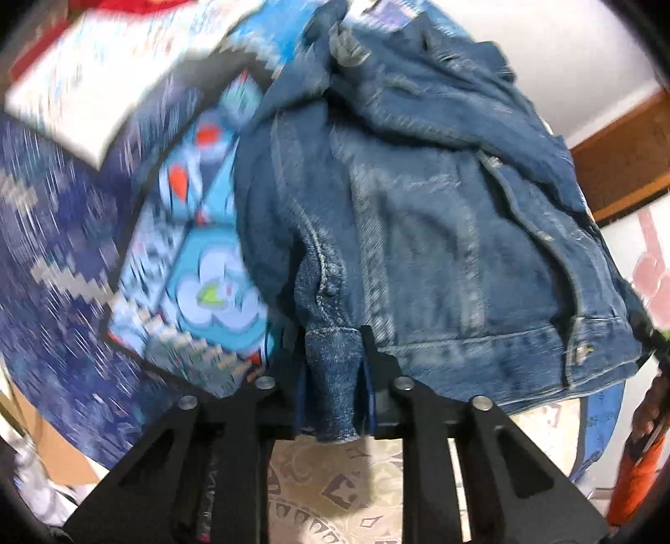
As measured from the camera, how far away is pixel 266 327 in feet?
0.41

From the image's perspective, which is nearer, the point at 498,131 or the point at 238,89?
the point at 238,89

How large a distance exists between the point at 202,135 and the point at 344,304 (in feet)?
0.37

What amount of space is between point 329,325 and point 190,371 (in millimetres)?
82

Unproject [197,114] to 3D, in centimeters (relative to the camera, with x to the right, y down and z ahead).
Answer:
(-7.3, -8.2, 10.3)

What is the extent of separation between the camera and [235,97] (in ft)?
0.38

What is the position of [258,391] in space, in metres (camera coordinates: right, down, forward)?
(-0.024, 0.039, 0.072)

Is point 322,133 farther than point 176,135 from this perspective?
Yes

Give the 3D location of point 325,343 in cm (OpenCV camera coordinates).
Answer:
(-0.3, 2.8, 9.5)

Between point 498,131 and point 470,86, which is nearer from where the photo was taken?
point 498,131

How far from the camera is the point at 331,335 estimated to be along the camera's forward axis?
0.318 ft

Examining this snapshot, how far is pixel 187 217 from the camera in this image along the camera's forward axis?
0.11 metres

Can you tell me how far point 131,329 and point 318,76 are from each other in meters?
0.19

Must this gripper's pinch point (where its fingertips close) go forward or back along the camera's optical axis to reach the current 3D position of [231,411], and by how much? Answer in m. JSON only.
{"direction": "back", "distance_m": 0.068}

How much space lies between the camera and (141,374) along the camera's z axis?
0.339ft

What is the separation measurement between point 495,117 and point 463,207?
0.577 ft

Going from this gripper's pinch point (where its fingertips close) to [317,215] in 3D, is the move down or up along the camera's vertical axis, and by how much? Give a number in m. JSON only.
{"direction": "up", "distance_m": 0.060}

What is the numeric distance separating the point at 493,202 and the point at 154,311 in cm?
25.2

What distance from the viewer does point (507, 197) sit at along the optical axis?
178 mm

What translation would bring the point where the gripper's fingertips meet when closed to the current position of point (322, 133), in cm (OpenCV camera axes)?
(-0.8, -12.3, 1.9)

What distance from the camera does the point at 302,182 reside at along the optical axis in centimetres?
12.5

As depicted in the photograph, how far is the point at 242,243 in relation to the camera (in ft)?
0.40

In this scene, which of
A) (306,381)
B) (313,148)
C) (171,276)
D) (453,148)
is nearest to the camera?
(306,381)

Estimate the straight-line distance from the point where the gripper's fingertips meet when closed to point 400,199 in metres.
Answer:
0.09

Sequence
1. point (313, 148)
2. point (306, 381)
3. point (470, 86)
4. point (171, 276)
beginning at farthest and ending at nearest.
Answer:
1. point (470, 86)
2. point (313, 148)
3. point (171, 276)
4. point (306, 381)

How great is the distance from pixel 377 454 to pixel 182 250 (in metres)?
0.15

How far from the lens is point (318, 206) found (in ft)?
0.40
